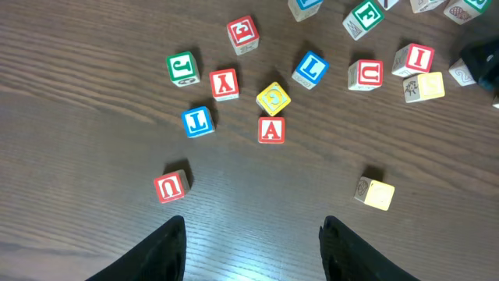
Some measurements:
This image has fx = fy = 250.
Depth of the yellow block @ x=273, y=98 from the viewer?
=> 29.7 cm
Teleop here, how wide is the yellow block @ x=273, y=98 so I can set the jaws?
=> 3.1 cm
